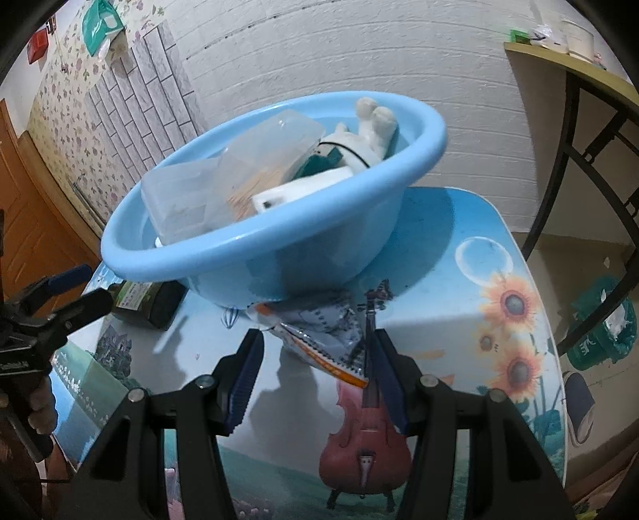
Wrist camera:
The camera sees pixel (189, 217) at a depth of 138 mm.
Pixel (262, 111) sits 234 mm from the camera.
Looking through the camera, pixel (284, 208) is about 70 mm away.
